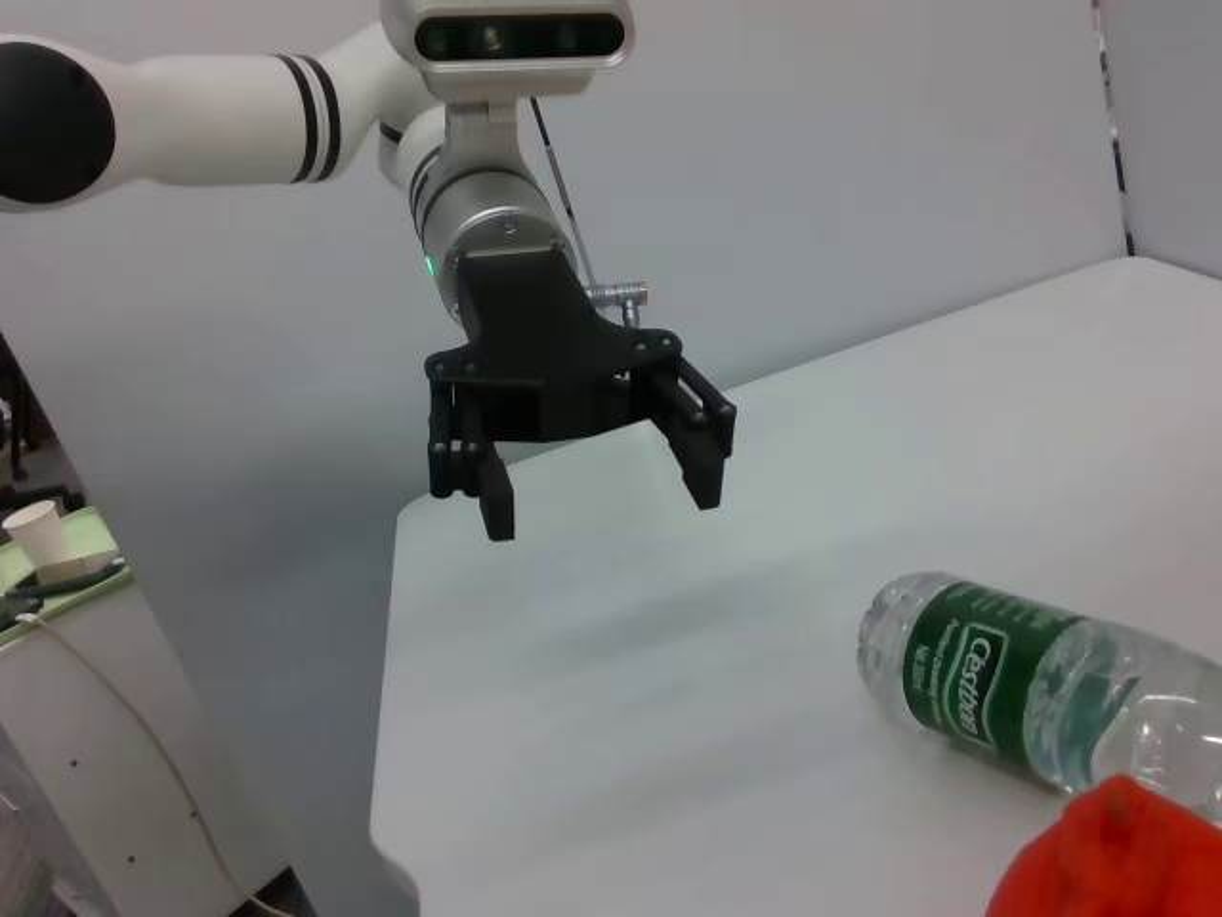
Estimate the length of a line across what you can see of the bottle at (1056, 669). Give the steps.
Actual size ≈ 5.6 cm
Opposite edges: (1027, 770), (1073, 614)
Size in the image = sqrt((1073 - 1027)^2 + (770 - 614)^2) = 163 px
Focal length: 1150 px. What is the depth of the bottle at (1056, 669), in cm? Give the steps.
Distance from the camera = focal length * actual size / size in the image = 1150 * 5.6 / 163 = 39.5 cm
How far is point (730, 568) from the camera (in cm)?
63.8
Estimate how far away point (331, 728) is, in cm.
95.4
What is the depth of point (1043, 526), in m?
0.583
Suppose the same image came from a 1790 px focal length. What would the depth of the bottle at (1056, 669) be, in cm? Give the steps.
Distance from the camera = focal length * actual size / size in the image = 1790 * 5.6 / 163 = 61.5 cm
